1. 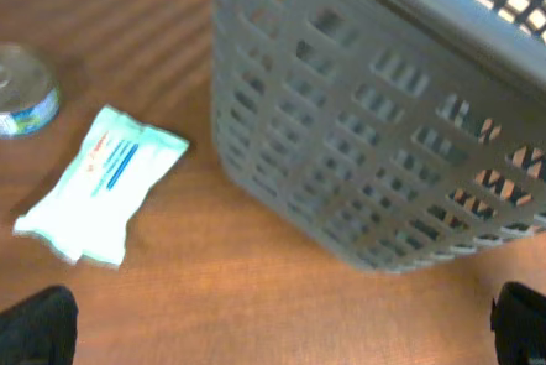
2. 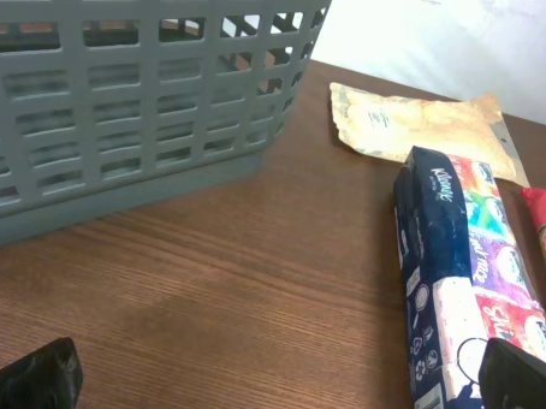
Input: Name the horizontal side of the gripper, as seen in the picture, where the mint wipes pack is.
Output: Right.
